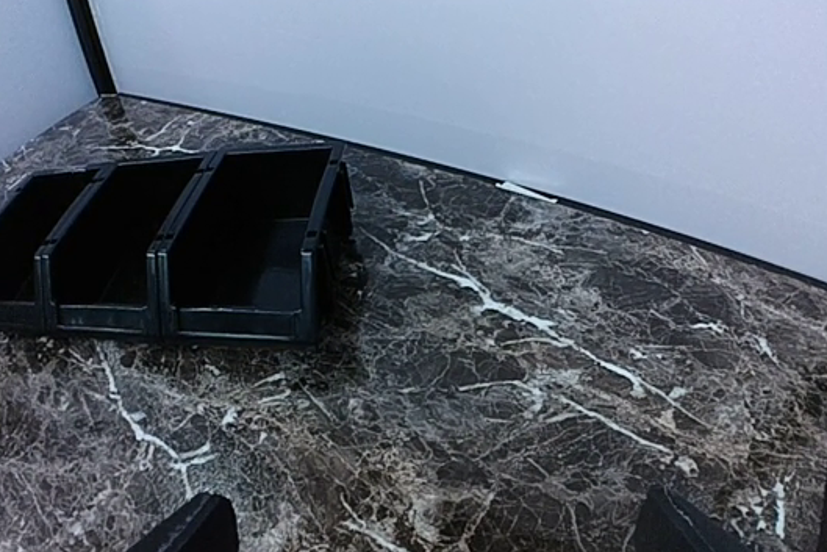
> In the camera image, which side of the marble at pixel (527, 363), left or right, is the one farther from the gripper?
right
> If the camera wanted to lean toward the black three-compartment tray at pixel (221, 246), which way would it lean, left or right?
left
